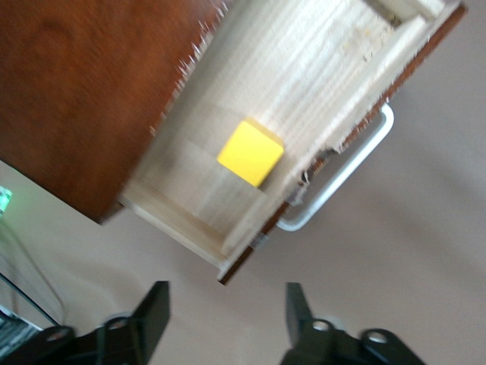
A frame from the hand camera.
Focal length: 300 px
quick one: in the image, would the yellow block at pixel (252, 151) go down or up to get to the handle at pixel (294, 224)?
down

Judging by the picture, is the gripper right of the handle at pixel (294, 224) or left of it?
left

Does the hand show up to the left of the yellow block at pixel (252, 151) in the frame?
yep

